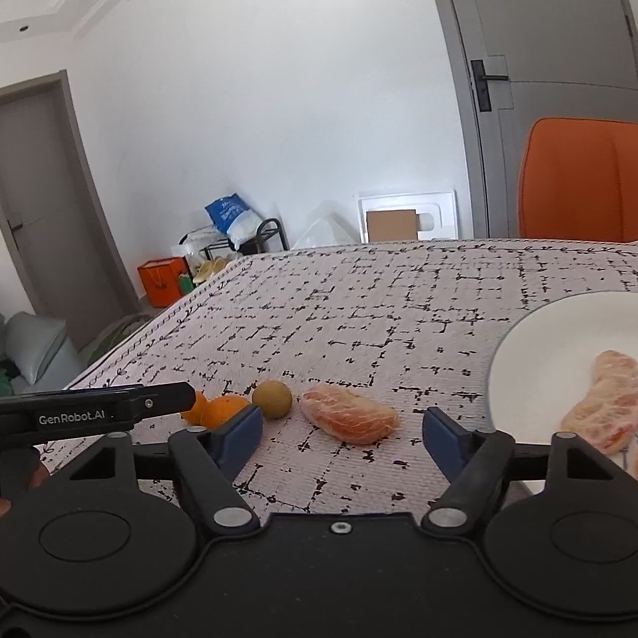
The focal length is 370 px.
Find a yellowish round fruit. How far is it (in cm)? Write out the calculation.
Location: (272, 399)
Opposite edges: (260, 382), (287, 414)
Apparent size = sqrt((287 - 260)**2 + (414 - 382)**2) = 42 px
True size ~ 2.8 cm
Distance from the camera = focal length * true size / apparent size = 370 * 2.8 / 42 = 24.7 cm
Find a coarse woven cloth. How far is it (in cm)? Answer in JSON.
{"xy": [380, 314], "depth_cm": 32.1}
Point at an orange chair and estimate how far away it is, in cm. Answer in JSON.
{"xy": [615, 181], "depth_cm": 51.8}
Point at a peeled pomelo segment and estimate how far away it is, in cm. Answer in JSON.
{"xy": [349, 413], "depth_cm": 20.6}
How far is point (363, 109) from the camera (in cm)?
145.1
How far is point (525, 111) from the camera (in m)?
1.177
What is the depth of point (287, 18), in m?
1.283
